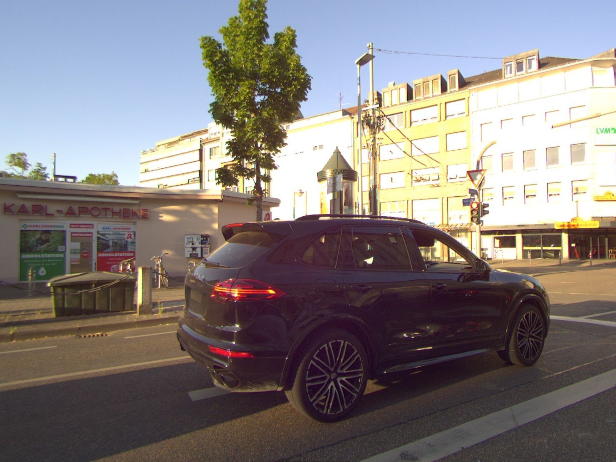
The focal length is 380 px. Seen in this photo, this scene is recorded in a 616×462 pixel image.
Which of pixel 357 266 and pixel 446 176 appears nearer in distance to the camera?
pixel 357 266

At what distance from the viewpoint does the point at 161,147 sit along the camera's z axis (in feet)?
218

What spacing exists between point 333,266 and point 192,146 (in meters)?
62.9

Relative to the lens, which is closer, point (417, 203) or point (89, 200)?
point (89, 200)

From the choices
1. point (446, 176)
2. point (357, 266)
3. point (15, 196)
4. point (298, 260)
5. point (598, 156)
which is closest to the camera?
point (298, 260)

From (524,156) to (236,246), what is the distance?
42276 mm

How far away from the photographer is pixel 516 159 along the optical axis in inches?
1371

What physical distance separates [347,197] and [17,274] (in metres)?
13.6

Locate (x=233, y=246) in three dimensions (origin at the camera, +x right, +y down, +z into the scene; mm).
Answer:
(-667, 130, 3414)

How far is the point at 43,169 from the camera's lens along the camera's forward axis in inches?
1488

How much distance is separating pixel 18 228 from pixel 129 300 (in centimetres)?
947

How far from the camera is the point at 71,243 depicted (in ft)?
53.9

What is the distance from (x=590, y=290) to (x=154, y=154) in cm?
6841

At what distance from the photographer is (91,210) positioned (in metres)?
16.8

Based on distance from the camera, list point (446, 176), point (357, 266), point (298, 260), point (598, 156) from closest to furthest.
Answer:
point (298, 260) < point (357, 266) < point (598, 156) < point (446, 176)

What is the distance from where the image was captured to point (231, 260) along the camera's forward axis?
10.3ft

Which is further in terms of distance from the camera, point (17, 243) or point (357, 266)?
point (17, 243)

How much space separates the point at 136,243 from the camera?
17544 mm

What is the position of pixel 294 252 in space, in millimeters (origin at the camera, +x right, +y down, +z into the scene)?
(-113, 172, 3143)

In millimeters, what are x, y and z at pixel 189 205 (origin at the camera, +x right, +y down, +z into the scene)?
(-5679, -1197, 18286)

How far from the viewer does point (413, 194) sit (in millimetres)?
40485

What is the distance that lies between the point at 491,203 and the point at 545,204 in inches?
173

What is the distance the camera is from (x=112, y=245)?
17.2 meters
